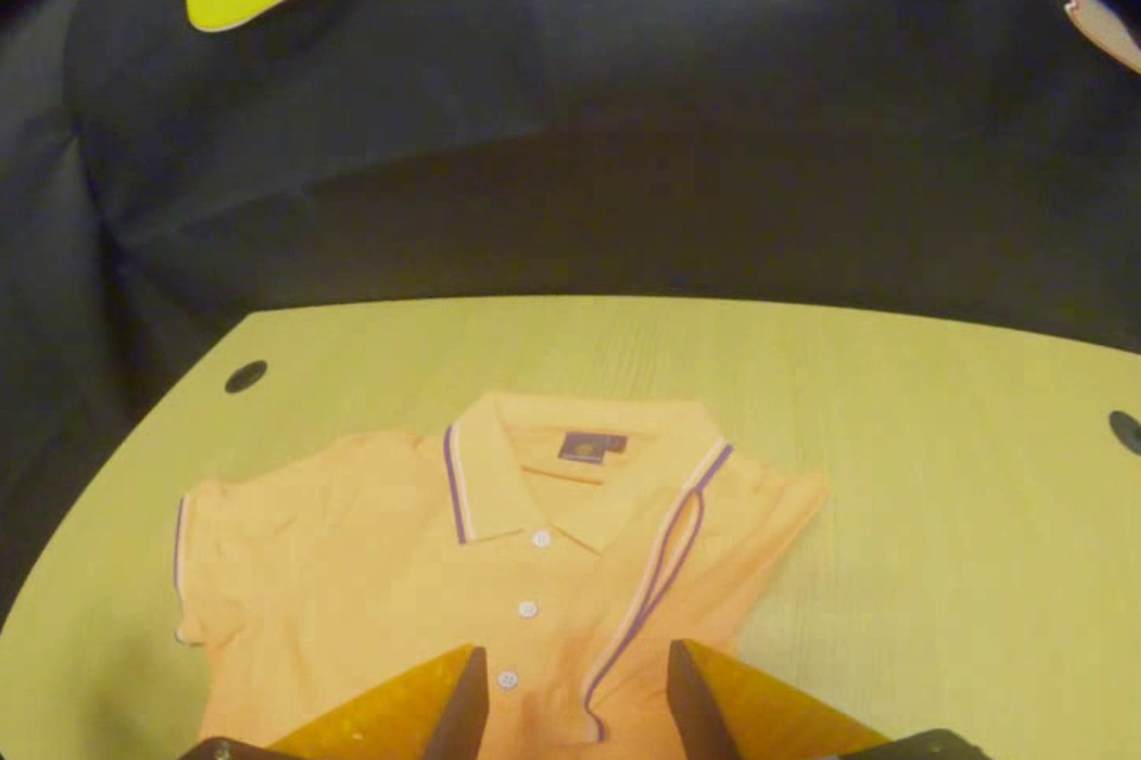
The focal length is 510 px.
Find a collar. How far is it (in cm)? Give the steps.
Pixel: (670, 425)
Opposite edges: (448, 467), (698, 478)
Size in the image = √((698 - 448)² + (478 - 467)²) = 250 px
Physical size ≈ 15.6 cm
Depth = focal length · physical size / size in the image = 510 · 15.6 / 250 = 31.8 cm
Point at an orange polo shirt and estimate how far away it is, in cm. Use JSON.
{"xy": [564, 535], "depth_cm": 27.5}
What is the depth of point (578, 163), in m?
0.370
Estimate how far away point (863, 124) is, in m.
0.272
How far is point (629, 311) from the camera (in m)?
0.464
